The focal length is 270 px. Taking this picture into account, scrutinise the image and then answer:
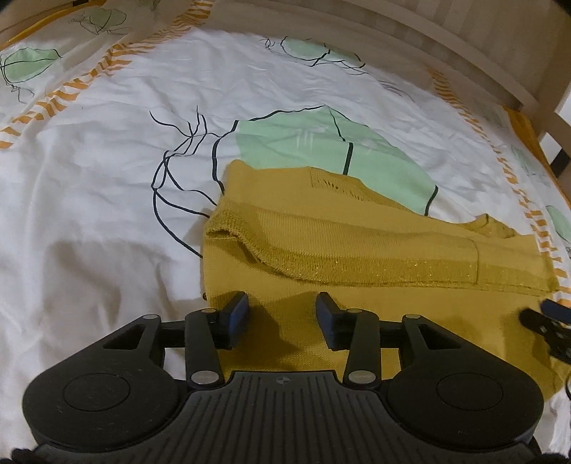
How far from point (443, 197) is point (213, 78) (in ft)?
1.143

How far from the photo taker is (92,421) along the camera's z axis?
3.7cm

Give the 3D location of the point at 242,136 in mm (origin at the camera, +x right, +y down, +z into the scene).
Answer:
(-40, -104, 253)

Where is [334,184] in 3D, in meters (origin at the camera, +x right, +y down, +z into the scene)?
(0.047, -0.049, 0.233)

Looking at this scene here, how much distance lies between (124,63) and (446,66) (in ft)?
3.387

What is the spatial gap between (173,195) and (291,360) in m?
0.139

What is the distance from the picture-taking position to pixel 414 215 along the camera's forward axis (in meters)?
0.219

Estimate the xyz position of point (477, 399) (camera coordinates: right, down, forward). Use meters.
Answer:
(0.049, 0.040, 0.043)

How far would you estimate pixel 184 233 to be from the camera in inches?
6.46

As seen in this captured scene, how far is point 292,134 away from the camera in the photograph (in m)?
0.262

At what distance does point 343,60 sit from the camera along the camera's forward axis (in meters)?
0.499

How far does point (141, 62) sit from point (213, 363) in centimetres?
48.6

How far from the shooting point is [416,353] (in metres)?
0.069

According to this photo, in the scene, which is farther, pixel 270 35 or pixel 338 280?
pixel 270 35

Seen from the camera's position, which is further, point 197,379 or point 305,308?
point 305,308

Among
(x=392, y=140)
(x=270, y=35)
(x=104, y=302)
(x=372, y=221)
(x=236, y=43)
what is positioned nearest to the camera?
(x=104, y=302)

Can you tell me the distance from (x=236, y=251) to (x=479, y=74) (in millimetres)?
1199

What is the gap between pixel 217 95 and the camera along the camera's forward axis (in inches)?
12.01

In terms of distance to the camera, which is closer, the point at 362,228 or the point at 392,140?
the point at 362,228

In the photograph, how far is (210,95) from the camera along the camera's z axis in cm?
30.2

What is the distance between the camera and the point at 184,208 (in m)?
0.177

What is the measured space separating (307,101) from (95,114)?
285 mm

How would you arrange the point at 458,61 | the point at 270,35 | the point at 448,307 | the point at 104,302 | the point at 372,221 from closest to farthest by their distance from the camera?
the point at 104,302
the point at 448,307
the point at 372,221
the point at 270,35
the point at 458,61
